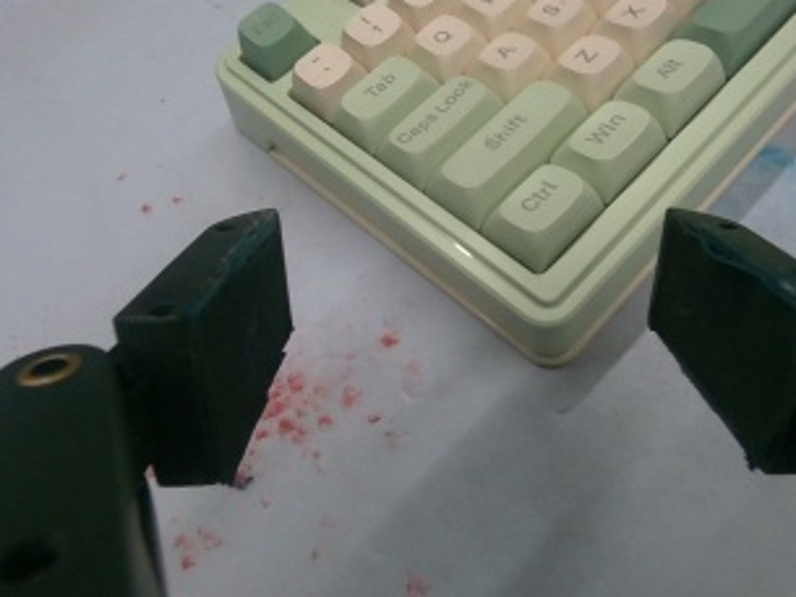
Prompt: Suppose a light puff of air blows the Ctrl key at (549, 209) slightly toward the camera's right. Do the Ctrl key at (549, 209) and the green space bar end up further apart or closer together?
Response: closer together

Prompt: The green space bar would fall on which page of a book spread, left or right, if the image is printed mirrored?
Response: left

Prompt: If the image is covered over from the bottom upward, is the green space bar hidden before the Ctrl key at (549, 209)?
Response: no

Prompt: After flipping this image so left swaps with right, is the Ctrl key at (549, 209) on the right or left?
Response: left

